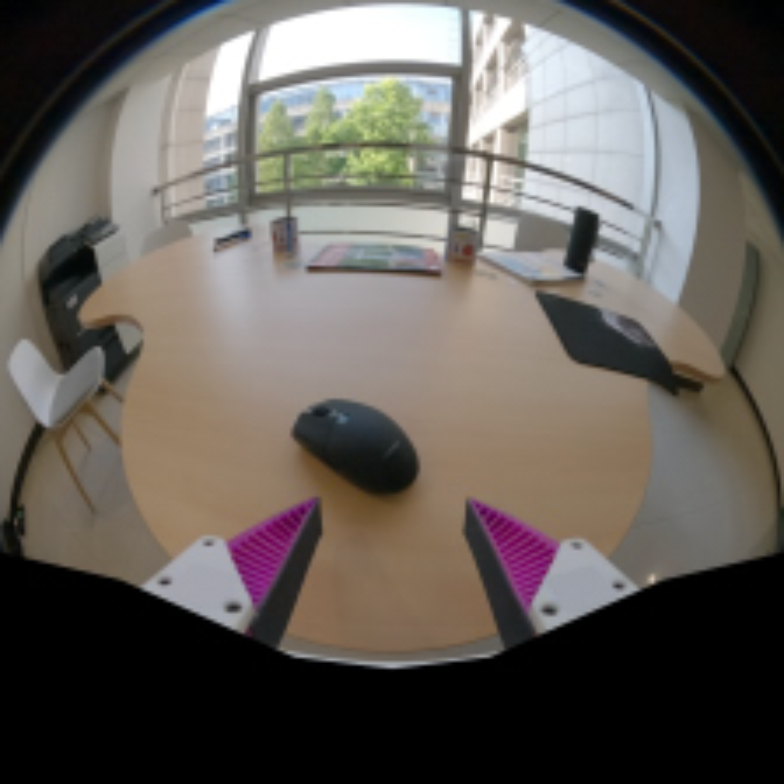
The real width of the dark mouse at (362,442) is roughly 2.2 inches.
